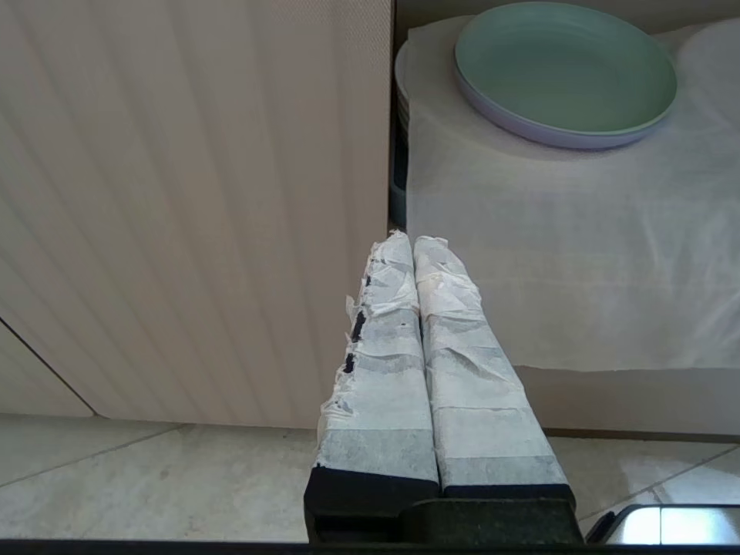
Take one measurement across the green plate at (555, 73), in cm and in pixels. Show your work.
True size ≈ 19.5 cm
Endpoints: (453, 52), (673, 99)
Size in pixels = √((673 - 453)² + (99 - 52)²) = 225 px
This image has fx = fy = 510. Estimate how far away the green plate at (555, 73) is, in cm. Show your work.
Depth = focal length × true size / size in pixels = 510 × 19.5 / 225 = 44.2 cm
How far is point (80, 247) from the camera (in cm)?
41.7
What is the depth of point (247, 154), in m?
0.337
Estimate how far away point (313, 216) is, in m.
0.380
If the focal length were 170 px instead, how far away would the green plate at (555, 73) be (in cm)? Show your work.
Depth = focal length × true size / size in pixels = 170 × 19.5 / 225 = 14.7 cm
